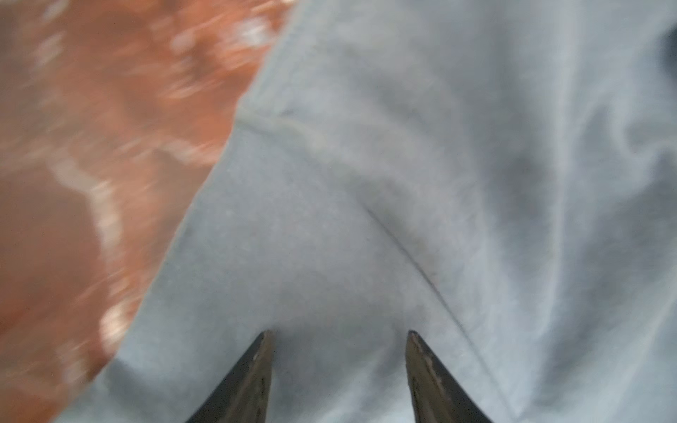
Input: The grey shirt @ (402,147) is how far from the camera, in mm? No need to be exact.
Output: 98
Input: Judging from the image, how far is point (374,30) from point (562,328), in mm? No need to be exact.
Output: 147
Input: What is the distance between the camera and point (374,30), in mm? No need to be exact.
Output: 94
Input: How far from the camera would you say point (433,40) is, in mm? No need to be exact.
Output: 96
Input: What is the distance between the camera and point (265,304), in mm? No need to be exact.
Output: 97
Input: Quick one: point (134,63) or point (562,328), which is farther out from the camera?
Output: point (562,328)
